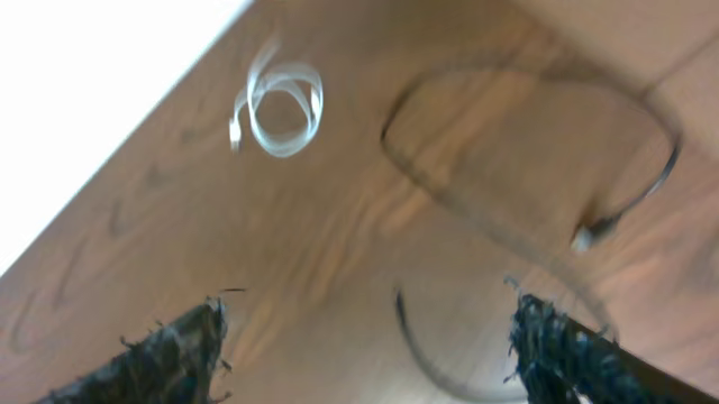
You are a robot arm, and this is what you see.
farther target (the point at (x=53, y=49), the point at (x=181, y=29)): The point at (x=181, y=29).
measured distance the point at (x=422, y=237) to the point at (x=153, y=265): 14.0 inches.
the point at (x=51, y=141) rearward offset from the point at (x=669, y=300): 4.9 inches.
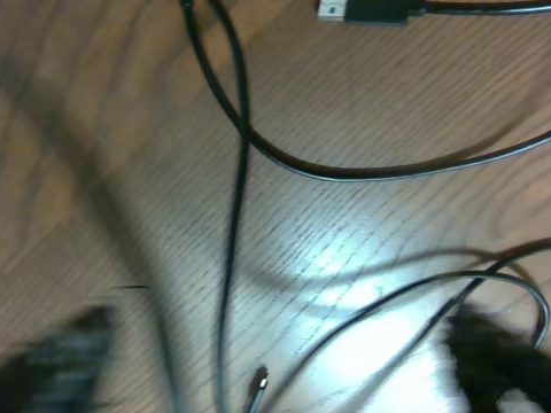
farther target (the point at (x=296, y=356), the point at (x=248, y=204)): The point at (x=296, y=356).
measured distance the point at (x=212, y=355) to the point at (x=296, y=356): 2.3 inches.
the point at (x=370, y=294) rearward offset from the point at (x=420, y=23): 2.3 inches.
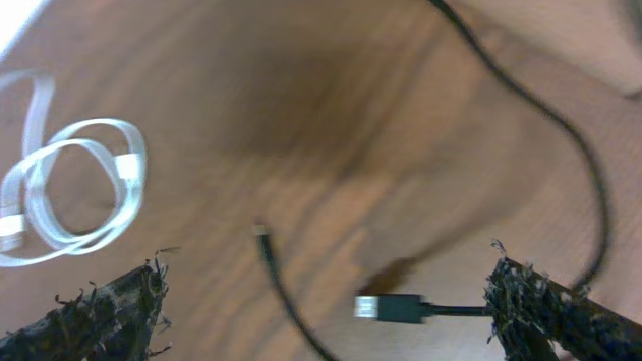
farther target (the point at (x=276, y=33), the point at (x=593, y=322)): The point at (x=276, y=33).
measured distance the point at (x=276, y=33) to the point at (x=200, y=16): 2.6 inches.
